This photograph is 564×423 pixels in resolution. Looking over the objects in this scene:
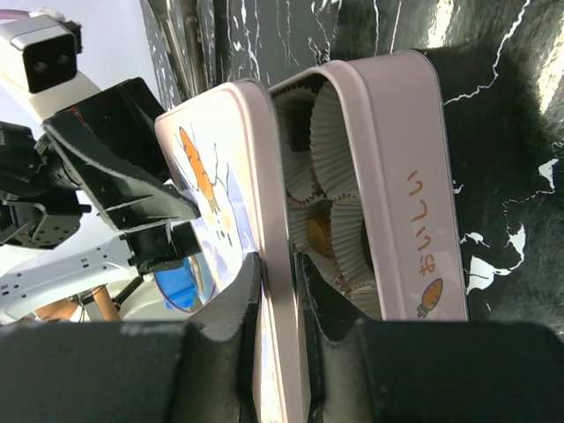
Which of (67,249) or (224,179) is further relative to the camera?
(67,249)

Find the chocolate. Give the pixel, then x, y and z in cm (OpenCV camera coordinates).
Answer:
[315, 235], at (2.2, 1.5, 25.0)

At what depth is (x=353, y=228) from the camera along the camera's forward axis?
0.683ft

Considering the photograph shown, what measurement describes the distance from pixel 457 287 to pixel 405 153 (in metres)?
0.078

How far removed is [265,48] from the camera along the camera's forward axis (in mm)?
284

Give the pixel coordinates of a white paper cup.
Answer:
[340, 141]

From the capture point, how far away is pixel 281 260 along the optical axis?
0.141m

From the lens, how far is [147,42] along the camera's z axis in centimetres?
68.6

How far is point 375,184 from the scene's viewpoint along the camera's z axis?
14.8 cm

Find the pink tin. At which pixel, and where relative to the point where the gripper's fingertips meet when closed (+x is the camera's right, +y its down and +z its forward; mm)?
(414, 176), offset (60, -37, 6)

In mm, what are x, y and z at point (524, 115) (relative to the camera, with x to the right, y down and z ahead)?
(93, -39, 133)

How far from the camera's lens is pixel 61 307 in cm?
86.3

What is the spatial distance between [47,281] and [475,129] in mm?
573

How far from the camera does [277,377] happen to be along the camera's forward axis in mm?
158

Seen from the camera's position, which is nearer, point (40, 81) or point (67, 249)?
point (40, 81)

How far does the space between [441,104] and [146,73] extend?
2.354 ft

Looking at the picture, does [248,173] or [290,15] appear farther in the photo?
[290,15]

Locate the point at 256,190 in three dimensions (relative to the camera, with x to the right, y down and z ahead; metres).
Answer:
(-0.011, -0.009, 0.133)

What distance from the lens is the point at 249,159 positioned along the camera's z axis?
132 millimetres

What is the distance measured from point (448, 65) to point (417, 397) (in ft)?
0.527
